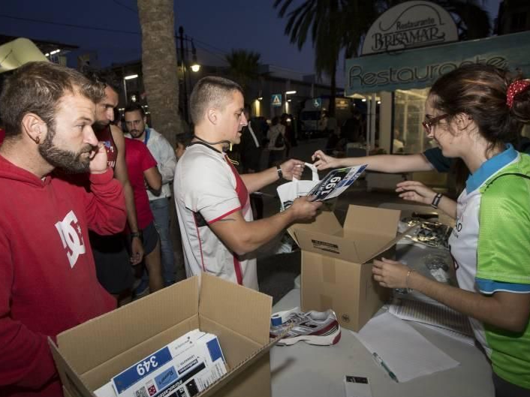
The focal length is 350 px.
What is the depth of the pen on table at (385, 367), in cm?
145.3
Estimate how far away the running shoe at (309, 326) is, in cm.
163.4
